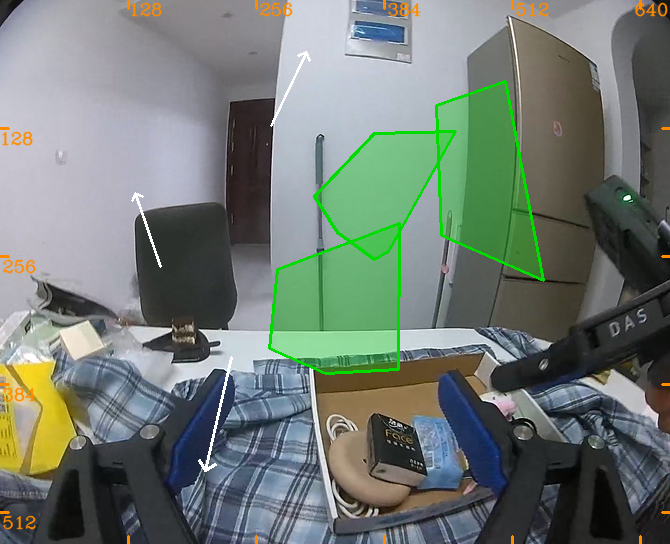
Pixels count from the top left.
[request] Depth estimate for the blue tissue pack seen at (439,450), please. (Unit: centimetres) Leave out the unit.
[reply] 21.2
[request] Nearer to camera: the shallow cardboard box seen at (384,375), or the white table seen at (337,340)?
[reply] shallow cardboard box
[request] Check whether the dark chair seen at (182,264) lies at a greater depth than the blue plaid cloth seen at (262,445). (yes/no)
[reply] Yes
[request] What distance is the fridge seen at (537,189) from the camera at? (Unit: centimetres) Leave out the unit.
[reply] 82.1
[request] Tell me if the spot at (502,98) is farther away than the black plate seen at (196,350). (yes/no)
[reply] Yes
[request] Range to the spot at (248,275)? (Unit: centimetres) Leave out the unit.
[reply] 308.2
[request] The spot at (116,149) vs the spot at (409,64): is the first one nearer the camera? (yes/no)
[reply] No
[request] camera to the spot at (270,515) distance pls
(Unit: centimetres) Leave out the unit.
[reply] 16.5
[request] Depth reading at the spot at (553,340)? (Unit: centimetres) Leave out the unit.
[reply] 101.0
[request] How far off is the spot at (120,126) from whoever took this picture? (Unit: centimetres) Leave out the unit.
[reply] 146.0
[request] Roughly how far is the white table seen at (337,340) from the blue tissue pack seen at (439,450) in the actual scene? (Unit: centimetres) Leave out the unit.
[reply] 26.5
